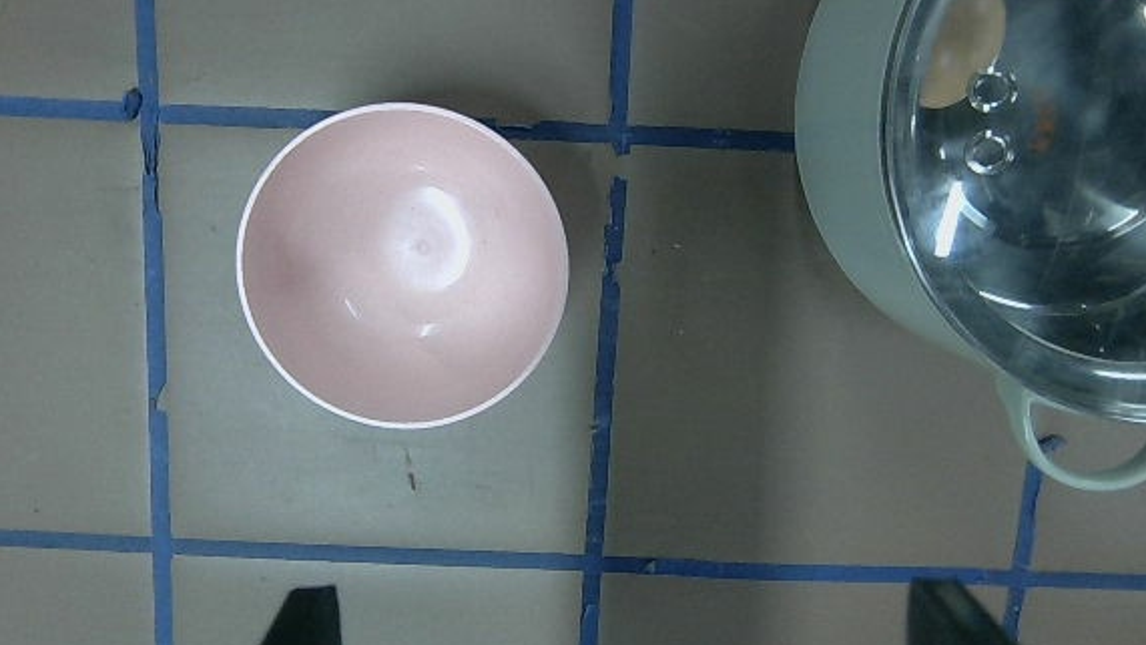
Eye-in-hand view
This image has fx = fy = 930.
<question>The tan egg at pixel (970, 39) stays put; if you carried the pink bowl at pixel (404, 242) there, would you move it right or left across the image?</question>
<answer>right</answer>
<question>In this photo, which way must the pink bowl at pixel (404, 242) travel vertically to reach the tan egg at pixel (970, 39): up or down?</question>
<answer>up</answer>
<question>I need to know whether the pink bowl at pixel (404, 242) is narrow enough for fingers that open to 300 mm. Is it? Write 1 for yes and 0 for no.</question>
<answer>1</answer>
